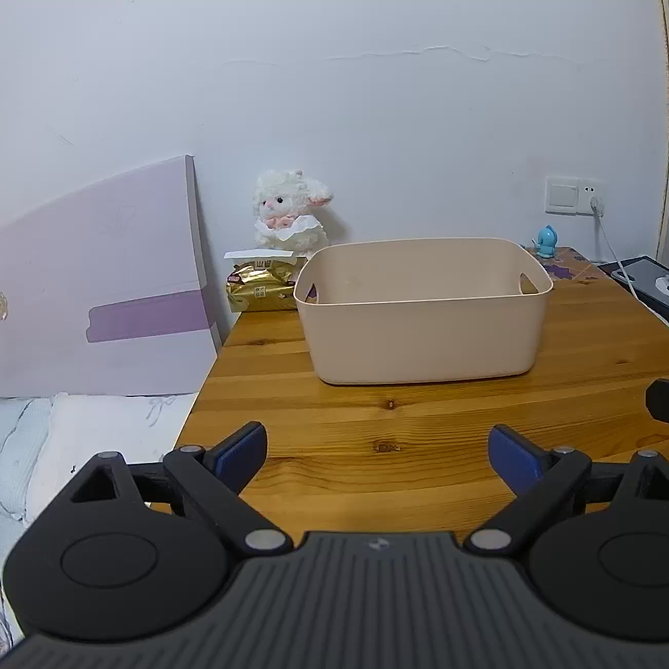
Which vertical edge of the frame is not the closest one to the blue figurine, right or left?
left
If the frame were rotated by two half-turns, where would the white plush lamb sit relative to the blue figurine, right or left?
left
